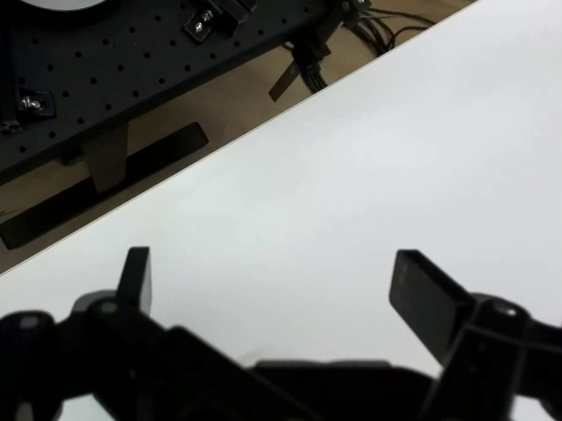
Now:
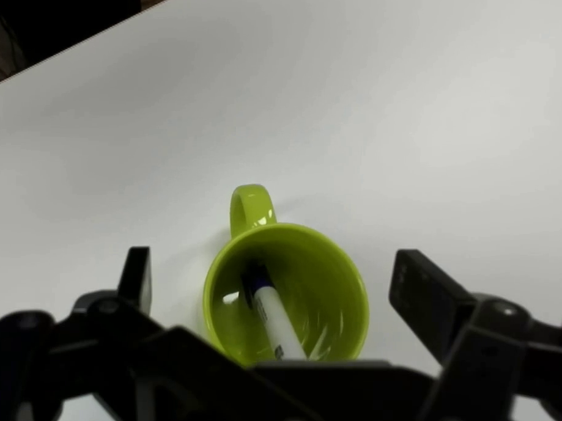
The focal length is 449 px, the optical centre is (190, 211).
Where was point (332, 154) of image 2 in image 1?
[288, 313]
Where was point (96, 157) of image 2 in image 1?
hidden
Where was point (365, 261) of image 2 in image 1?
hidden
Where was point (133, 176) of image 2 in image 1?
hidden
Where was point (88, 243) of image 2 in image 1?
hidden
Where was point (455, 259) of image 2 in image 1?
hidden
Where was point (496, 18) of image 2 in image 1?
[415, 198]
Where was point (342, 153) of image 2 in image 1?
[295, 312]
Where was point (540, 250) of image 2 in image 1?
hidden
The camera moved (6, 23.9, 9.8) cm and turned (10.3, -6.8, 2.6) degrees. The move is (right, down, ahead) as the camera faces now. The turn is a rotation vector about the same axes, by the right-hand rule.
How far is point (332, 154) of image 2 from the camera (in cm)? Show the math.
Match in image 1: (288, 313)
Lens distortion: small
Without the rotation = (288, 313) rotated by (-10.3, 6.8, -2.6) degrees = (361, 402)
Shift in y = 402 - 154 = 248 px
Pixels from centre = 402 - 211 = 191 px
Depth = (focal length * move down - pixels from centre * move ahead) / shift = (449 * 23.9 - 191 * 9.8) / 248 = (10731.1 - 1871.8) / 248 = 8859.3 / 248 = 35.7 cm
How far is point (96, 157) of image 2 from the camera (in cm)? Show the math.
Match in image 1: hidden, so can't triangulate
Depth ~ 35.0 cm
